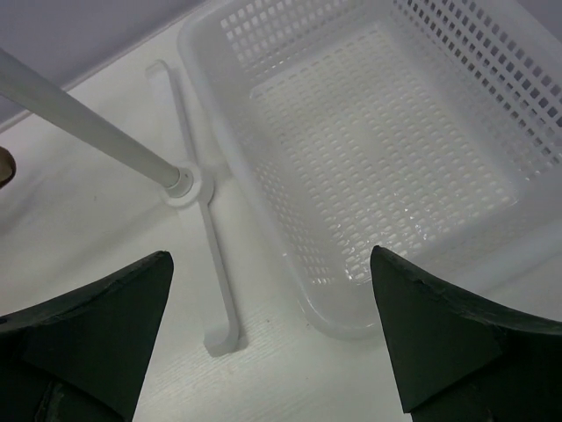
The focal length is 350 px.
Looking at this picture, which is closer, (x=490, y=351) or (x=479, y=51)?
(x=490, y=351)

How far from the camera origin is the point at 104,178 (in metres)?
0.447

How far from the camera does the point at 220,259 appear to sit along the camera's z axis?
0.374 metres

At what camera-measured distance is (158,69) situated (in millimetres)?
475

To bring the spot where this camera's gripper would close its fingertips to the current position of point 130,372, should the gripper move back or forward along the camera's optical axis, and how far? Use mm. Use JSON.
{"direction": "back", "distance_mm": 40}

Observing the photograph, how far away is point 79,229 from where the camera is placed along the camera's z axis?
43.0cm

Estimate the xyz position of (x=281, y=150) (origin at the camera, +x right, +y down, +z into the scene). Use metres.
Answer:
(-0.001, -0.073, 0.402)

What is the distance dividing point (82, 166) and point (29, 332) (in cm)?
45.9

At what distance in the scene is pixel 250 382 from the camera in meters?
0.333

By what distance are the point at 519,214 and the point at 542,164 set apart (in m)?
0.052

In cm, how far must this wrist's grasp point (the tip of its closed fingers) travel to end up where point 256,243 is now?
22.7

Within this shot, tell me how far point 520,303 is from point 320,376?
0.628 feet

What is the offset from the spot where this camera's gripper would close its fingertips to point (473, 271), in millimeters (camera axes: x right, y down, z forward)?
(142, 22, 98)

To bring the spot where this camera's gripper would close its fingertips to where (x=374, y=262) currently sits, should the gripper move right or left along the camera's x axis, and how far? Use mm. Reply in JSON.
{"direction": "right", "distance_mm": 44}

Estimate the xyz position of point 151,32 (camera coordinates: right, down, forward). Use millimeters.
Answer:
(-193, -267, 506)

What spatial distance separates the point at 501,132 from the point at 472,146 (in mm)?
28

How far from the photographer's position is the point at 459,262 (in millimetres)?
278

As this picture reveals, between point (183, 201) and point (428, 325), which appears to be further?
point (183, 201)

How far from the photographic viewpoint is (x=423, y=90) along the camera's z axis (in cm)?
38.8

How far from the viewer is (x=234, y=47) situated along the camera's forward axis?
38.5 cm

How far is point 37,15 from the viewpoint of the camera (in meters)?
0.430

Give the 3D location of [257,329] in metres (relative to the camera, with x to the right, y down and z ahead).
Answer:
(-0.025, 0.116, 0.347)

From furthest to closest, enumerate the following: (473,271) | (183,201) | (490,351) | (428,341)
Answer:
(183,201) → (473,271) → (428,341) → (490,351)

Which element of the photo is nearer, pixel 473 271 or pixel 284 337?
pixel 473 271

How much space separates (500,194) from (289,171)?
0.215m

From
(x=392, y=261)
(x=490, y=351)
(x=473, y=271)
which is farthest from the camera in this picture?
(x=473, y=271)

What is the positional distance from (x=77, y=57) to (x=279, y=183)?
37.2 cm
